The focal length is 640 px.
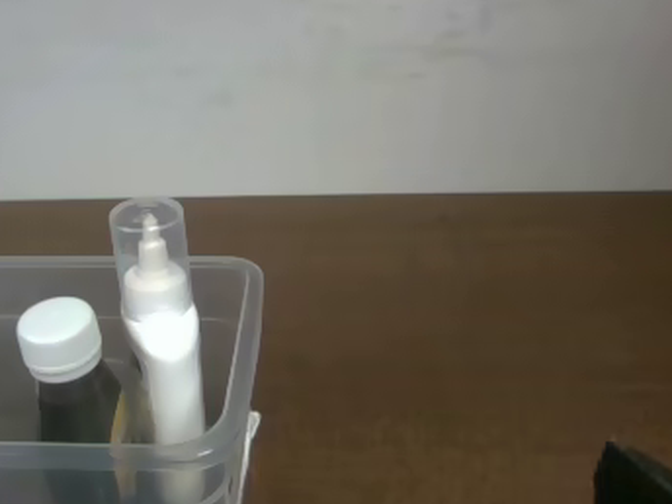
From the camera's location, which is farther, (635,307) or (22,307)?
(635,307)

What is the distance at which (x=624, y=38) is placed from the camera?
1.922 feet

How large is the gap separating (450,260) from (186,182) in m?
0.272

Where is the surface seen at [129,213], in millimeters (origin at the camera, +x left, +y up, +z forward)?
(85, 16, 251)

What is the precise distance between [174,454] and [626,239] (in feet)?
1.506

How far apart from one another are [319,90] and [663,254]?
1.023 feet

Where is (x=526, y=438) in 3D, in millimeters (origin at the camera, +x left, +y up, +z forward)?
(-98, -98, 349)

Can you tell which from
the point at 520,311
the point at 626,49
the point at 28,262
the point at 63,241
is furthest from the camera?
the point at 626,49

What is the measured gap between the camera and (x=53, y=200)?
623 mm

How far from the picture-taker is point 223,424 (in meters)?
0.213

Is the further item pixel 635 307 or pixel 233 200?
pixel 233 200

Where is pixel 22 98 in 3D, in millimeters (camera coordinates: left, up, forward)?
(303, 149, 576)

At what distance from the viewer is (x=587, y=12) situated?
0.575 m

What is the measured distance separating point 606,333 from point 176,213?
0.305 m

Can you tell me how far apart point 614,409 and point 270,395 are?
0.190 m

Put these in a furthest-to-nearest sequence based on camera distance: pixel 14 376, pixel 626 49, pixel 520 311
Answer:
pixel 626 49 → pixel 520 311 → pixel 14 376

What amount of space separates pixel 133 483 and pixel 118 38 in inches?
18.27

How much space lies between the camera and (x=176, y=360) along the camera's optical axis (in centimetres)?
25.2

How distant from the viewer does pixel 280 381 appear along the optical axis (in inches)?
15.04

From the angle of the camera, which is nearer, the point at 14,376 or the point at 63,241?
the point at 14,376

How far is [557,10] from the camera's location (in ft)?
1.879

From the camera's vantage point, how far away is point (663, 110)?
615 millimetres

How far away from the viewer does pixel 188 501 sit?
0.216 meters
